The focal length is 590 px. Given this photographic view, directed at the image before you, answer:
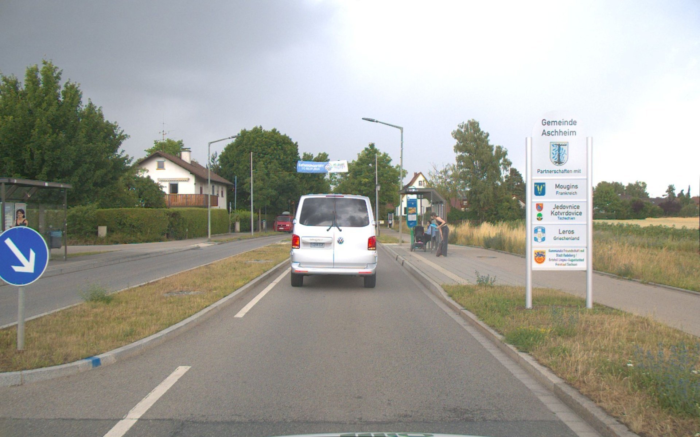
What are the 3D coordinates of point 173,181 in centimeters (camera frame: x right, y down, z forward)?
(-1999, -349, 6470)

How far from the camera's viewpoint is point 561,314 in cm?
818

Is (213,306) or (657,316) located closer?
(657,316)

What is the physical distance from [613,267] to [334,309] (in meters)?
9.89

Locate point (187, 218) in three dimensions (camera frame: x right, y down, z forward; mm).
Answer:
(-11474, 247, 40062)

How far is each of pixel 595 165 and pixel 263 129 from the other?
73016 millimetres

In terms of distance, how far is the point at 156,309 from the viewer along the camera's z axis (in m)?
9.24

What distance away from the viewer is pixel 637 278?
14.2 m

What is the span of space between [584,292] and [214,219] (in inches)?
1543

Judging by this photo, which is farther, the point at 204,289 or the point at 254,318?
the point at 204,289

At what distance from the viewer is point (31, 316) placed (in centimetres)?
915

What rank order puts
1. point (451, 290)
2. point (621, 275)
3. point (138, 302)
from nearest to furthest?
point (138, 302), point (451, 290), point (621, 275)

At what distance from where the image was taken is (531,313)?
340 inches

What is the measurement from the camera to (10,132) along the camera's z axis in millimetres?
20362

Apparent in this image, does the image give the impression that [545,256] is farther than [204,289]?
No

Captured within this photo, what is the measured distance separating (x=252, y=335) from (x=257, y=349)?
0.63 meters

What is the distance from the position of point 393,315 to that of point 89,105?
19.5 metres

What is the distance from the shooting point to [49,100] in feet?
70.6

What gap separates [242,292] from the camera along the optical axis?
11.1 meters

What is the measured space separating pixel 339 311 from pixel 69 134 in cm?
1676

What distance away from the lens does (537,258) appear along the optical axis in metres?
9.10

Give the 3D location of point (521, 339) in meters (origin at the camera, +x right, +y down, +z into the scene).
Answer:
(1.89, 1.37, 6.75)

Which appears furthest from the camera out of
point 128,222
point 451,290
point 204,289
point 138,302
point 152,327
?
point 128,222
